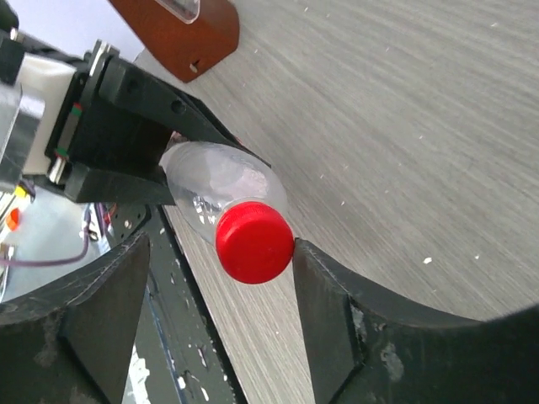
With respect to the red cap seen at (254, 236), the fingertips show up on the left side of the frame.
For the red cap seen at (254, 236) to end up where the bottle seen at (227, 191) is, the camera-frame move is 0.4 inches left, 0.7 inches up and 1.7 inches forward.
